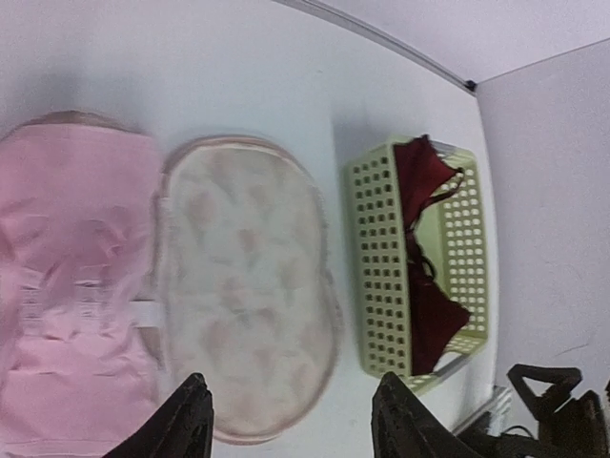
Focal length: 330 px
Comparing how far the surface at <237, 171> and the surface at <410, 405> are from the camera, the nearer is the surface at <410, 405>.
The distance from the camera to the surface at <299, 275> is 0.34m.
In camera coordinates, the surface at <178, 23> has a depth of 0.29m.
From where the picture was taken, the surface at <105, 17> is about 0.25m away.
Looking through the camera, the surface at <257, 405> is about 0.30m away.
Between the surface at <257, 405> and the surface at <448, 387>, the distance is 0.37m.
Looking through the camera, the surface at <448, 387> is about 0.48m away.
In the real scene, the surface at <299, 275> and the surface at <105, 17> are separated by 0.35m, point to point.
